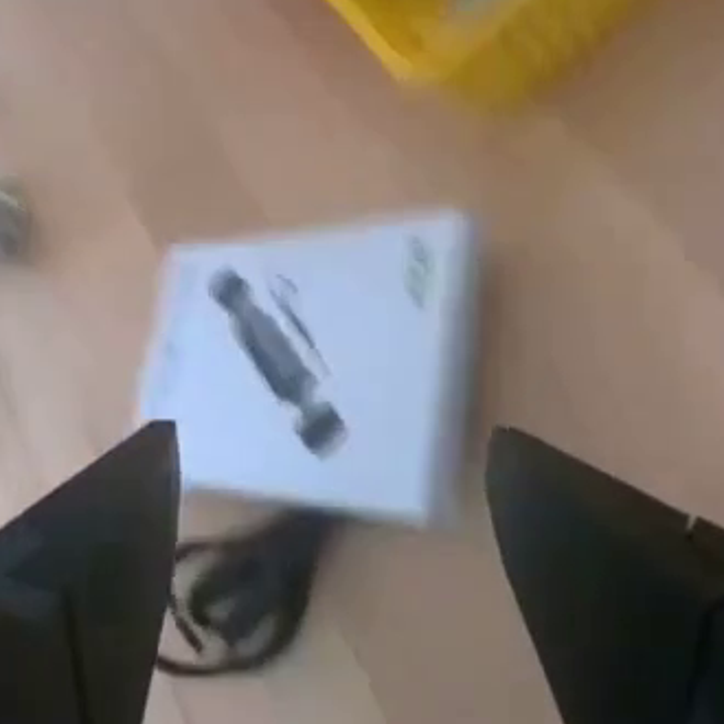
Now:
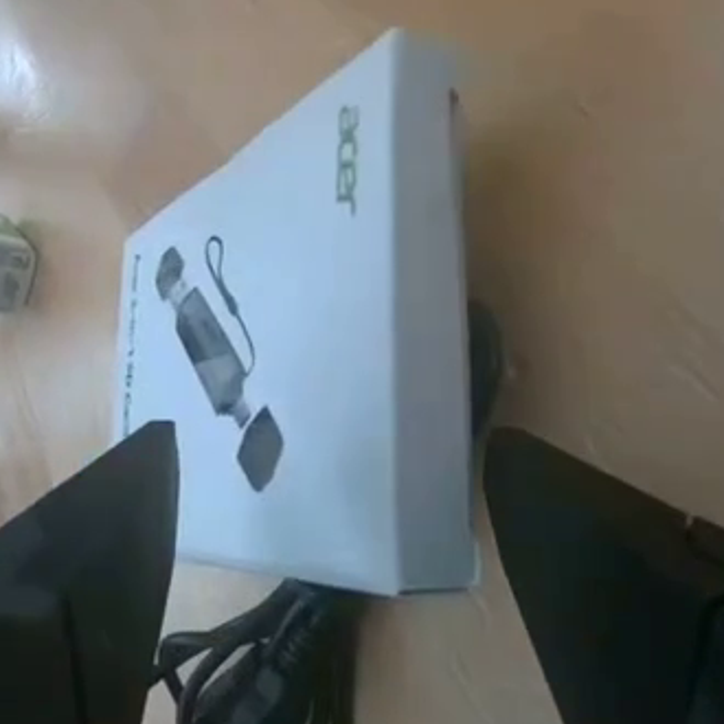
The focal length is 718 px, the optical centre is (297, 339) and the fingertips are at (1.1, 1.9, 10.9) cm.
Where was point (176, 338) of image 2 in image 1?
[231, 336]
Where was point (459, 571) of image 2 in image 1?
[454, 520]
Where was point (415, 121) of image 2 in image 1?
[467, 269]
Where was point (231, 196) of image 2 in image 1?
[307, 256]
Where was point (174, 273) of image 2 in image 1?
[233, 288]
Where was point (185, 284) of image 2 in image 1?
[245, 299]
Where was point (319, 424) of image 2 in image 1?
[381, 424]
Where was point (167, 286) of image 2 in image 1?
[226, 296]
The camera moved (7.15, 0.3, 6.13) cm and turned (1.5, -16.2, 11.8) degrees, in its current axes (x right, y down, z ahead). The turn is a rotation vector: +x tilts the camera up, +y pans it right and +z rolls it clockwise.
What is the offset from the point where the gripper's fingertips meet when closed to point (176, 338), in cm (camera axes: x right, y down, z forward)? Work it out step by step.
In image 1: (231, 336)
Lens distortion: small
With the camera's turn undone = (231, 336) rotated by (-1.5, 16.2, -11.8) degrees = (437, 347)
Shift in x = 437 − 176 = 261 px
Pixels from centre = 437 − 297 = 140 px
Depth = (focal length × move right − pixels from centre × move ahead) / shift = (718 × 7.15 − 140 × 6.13) / 261 = (5133.7 − 858.2) / 261 = 4275.5 / 261 = 16.4 cm
Right of the camera = (x − centre x) × depth / focal length = (176 − 297) × 16.4 / 718 = -2.8 cm
Down from the camera = (y − centre y) × depth / focal length = (338 − 339) × 16.4 / 718 = 0.0 cm
Offset = (right, down, depth) − fingertips = (-2.8, 0.0, 16.4) − (1.1, 1.9, 10.9) = (-3.9, -1.9, 5.5) cm
Would closing now pinch that exact spot? no
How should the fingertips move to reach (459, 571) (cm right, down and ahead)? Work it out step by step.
In image 1: (454, 520)
Lens distortion: small
With the camera's turn undone = (454, 520) rotated by (-1.5, 16.2, -11.8) degrees = (730, 500)
Shift in x = 730 − 459 = 271 px
Pixels from centre = 730 − 297 = 433 px
Depth = (focal length × move right − pixels from centre × move ahead) / shift = (718 × 7.15 − 433 × 6.13) / 271 = (5133.7 − 2654.29) / 271 = 2479.41 / 271 = 9.1 cm
Right of the camera = (x − centre x) × depth / focal length = (459 − 297) × 9.1 / 718 = 2.1 cm
Down from the camera = (y − centre y) × depth / focal length = (571 − 339) × 9.1 / 718 = 2.9 cm
Offset = (right, down, depth) − fingertips = (2.1, 2.9, 9.1) − (1.1, 1.9, 10.9) = (1.0, 1.0, -1.8) cm
Would closing now pinch that exact spot? yes
